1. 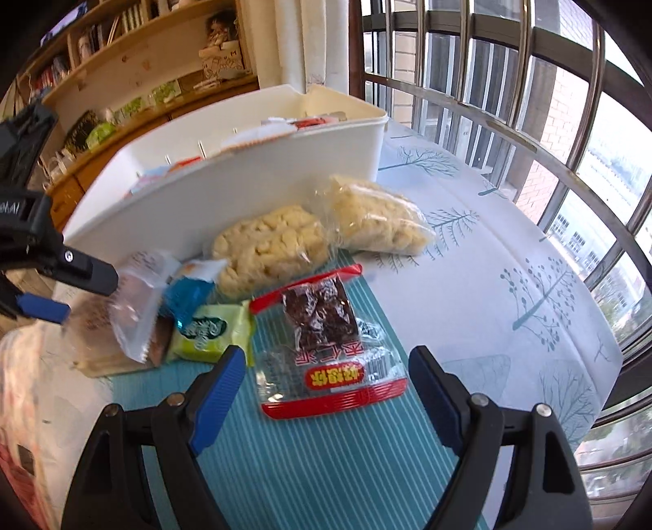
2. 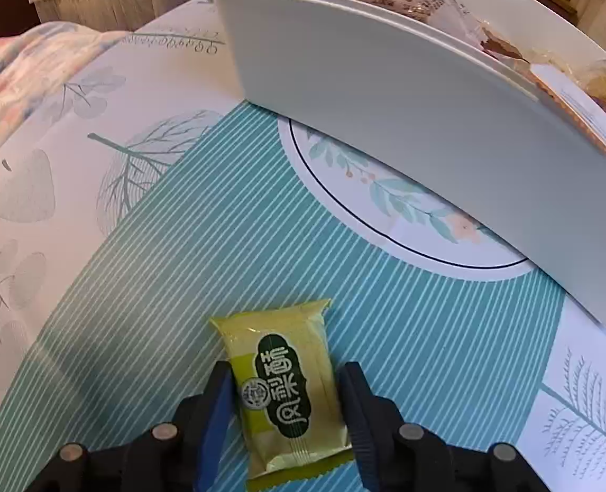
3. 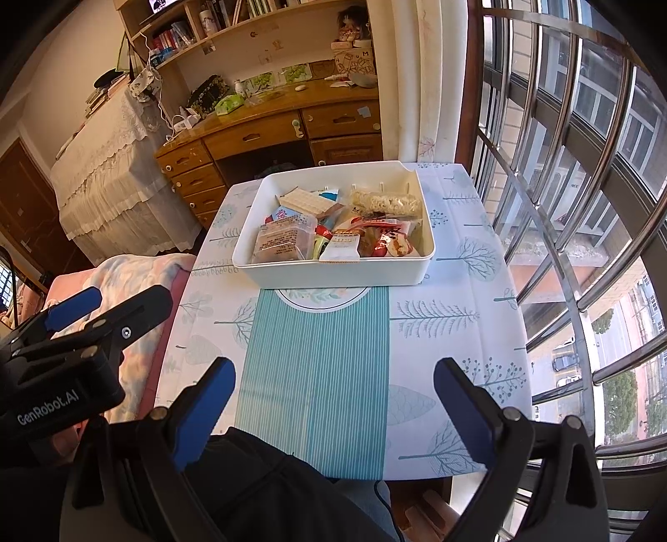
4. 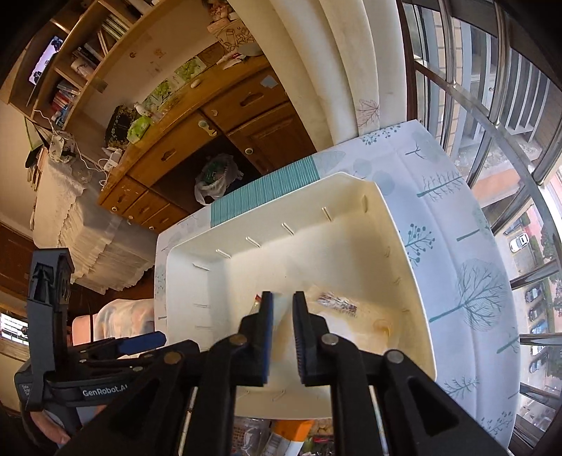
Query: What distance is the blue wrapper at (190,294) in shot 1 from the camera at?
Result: about 13.2 cm
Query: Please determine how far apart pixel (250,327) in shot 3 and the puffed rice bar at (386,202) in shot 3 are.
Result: about 31.1 cm
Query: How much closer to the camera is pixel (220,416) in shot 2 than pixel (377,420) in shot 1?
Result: 3.7 cm
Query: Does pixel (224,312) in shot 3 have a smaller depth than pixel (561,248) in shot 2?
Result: no
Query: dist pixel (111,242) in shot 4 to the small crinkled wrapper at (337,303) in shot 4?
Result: about 139.5 cm
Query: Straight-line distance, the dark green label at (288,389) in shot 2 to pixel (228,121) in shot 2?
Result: about 16.1 cm
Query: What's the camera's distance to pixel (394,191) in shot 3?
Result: about 51.5 cm
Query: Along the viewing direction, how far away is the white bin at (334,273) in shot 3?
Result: about 38.5 cm
